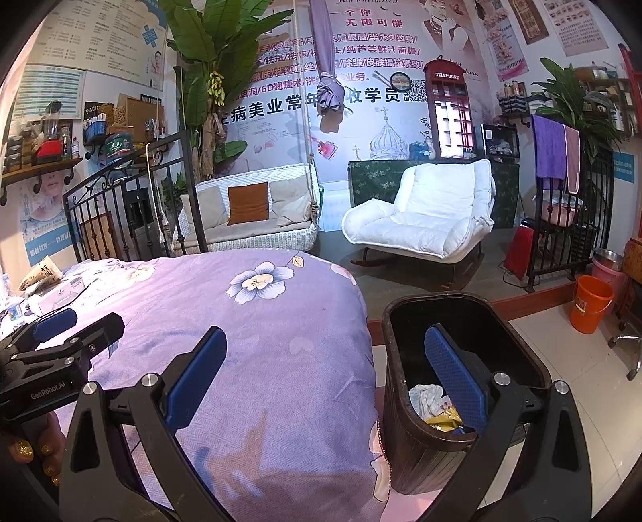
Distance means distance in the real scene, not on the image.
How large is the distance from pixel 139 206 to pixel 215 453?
82.94 inches

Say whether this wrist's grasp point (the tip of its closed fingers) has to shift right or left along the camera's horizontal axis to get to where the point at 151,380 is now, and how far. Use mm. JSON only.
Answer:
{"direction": "left", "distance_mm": 62}

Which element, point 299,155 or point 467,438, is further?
point 299,155

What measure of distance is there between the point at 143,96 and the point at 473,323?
10.616ft

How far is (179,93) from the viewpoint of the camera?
205.1 centimetres

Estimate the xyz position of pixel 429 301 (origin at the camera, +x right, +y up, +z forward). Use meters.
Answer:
(0.194, -0.079, 0.433)

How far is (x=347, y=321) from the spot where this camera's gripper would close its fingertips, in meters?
0.21

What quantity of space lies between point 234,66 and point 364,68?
1435 mm

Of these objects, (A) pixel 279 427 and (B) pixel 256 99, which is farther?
(B) pixel 256 99

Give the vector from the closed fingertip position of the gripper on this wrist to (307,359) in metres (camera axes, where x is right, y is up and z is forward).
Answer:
(-0.022, -0.074, 0.129)

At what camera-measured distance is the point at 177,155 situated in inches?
91.61

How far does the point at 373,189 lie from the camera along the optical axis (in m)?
2.26

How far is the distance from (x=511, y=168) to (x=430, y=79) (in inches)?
52.62

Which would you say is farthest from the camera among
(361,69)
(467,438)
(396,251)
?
(361,69)

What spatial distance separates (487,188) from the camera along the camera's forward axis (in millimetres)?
1435

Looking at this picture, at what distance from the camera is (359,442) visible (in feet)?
0.62

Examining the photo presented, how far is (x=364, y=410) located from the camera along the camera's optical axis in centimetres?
21.9

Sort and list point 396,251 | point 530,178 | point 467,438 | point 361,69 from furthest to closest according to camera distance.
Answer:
point 361,69, point 530,178, point 396,251, point 467,438

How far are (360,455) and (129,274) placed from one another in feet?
2.62

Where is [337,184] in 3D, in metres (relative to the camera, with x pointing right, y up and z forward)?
(0.130, 0.846, 2.684)

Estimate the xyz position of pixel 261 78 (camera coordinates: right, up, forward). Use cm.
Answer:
(-74.7, 210.5, 223.6)

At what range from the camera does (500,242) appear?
1851mm

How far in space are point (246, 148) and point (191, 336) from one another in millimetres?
2730

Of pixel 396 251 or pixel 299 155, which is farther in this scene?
pixel 299 155

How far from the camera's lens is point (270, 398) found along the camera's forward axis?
20.6 cm

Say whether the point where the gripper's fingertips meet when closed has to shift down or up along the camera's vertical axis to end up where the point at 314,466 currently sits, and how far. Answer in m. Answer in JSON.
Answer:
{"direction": "down", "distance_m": 0.131}

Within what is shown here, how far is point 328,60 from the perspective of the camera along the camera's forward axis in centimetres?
191.6
